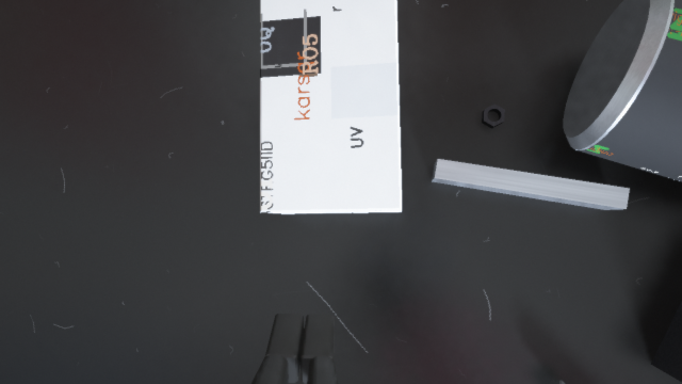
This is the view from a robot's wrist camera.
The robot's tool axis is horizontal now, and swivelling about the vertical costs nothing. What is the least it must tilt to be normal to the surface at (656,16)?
43°

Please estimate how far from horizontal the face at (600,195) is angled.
0°

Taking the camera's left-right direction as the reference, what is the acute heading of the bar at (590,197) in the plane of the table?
10°

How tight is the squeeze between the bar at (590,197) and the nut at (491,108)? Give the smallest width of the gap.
22 mm

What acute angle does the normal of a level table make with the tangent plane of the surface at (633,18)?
0°

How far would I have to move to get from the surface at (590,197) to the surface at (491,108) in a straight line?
59 mm

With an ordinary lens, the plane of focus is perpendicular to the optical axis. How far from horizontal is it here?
9°

